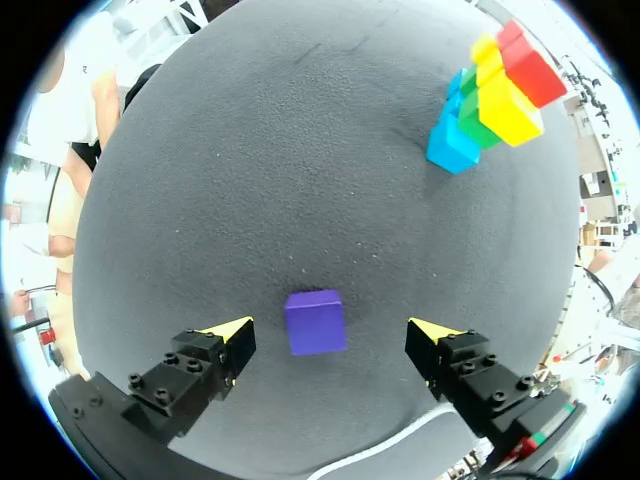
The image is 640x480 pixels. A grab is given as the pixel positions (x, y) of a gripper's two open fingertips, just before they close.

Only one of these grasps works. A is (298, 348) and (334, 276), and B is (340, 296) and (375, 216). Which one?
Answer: A

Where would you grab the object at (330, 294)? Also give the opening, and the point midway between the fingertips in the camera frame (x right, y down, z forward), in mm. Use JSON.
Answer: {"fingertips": [[274, 316], [356, 312]], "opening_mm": 53, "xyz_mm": [-9, 45, 128]}

